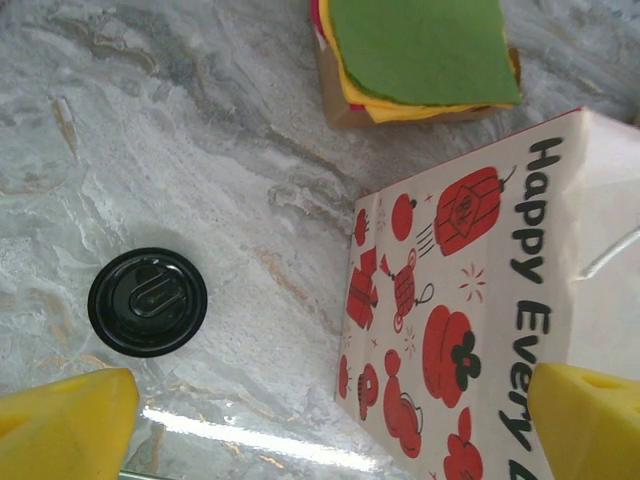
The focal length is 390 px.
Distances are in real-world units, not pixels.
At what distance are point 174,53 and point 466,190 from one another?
0.297 meters

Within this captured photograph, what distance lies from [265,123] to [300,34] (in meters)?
0.104

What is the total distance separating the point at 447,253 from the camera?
0.238 meters

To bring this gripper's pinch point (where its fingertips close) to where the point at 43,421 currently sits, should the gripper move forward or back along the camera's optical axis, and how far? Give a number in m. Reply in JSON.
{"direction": "back", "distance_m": 0.027}

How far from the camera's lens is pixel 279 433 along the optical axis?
379mm

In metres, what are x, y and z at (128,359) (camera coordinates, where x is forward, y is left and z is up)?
(0.339, 0.171, -0.104)

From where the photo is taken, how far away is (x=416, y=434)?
0.815 ft

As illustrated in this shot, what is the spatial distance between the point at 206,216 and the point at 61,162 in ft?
0.415

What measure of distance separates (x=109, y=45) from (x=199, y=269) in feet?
0.704

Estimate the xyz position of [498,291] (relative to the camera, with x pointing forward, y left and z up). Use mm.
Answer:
(192, -85, -25)

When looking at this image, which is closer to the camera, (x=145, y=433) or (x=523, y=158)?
(x=523, y=158)

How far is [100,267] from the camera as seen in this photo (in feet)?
1.101

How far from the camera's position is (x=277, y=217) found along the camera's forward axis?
1.272 feet

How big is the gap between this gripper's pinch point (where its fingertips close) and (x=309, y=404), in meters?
0.324

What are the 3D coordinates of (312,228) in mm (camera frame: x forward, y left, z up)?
(399, 13, 12)

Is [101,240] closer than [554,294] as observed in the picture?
No

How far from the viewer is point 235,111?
378mm

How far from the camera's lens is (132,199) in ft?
1.136

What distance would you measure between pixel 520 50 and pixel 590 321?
0.461 meters

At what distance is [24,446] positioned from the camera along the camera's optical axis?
61mm

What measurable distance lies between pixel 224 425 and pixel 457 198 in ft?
0.957

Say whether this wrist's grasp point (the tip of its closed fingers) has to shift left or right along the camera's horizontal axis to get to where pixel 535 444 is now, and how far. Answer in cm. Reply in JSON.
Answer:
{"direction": "right", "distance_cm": 8.6}

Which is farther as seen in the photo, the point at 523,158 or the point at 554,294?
the point at 523,158

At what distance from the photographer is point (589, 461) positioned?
0.239 feet

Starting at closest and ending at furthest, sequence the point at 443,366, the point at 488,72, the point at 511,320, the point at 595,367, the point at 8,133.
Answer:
the point at 595,367
the point at 511,320
the point at 443,366
the point at 8,133
the point at 488,72

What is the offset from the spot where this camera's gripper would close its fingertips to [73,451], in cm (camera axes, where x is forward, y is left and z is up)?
(-2.1, 4.8, -0.4)

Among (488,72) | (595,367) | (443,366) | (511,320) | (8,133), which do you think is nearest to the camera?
(595,367)
